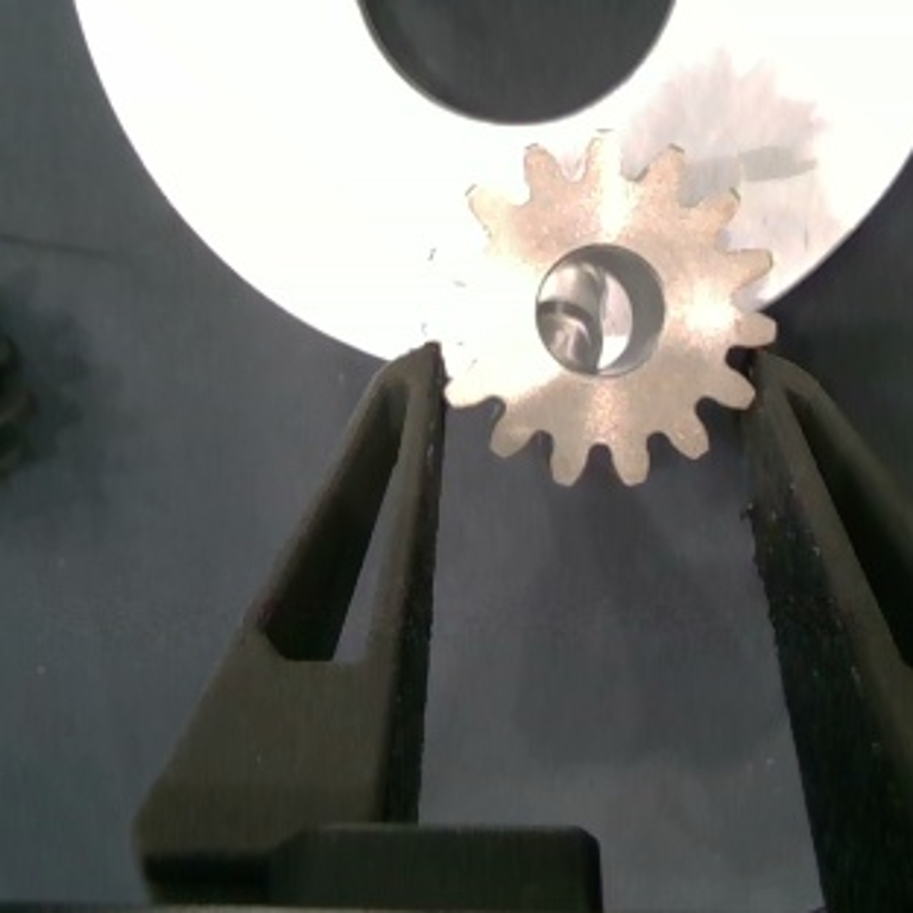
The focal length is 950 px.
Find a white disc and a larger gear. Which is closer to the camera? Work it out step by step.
White disc: at (311, 162), depth: about 15.5 cm
Larger gear: at (598, 376), depth: about 11.4 cm
Compare the depths: 11.4 < 15.5
Closer: larger gear
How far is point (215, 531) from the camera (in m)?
0.191
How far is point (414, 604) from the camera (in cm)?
8.7
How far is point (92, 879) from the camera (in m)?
0.232
